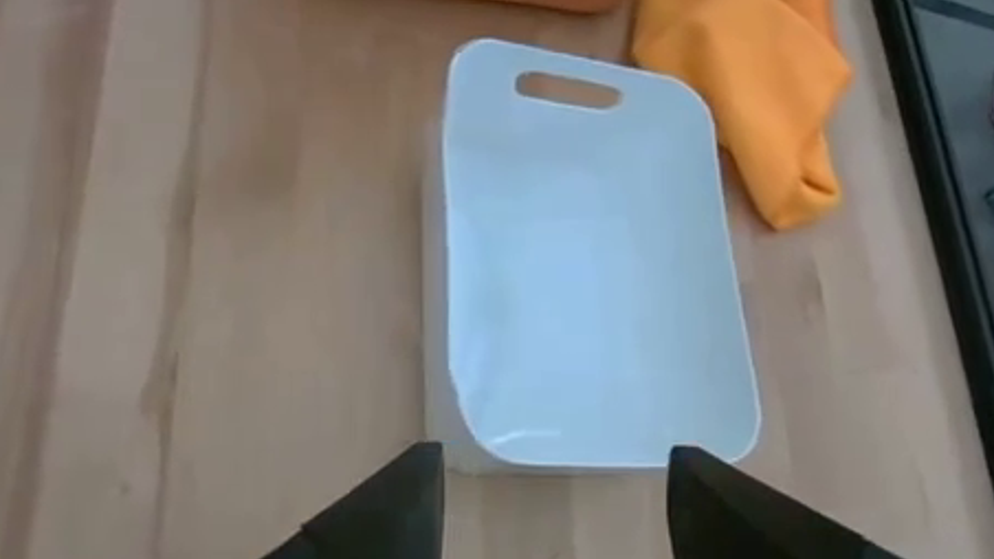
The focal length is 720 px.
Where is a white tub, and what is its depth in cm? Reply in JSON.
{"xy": [590, 278], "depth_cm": 40.0}
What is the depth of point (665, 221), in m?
0.39
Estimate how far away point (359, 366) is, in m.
0.34
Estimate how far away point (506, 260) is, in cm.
38.5
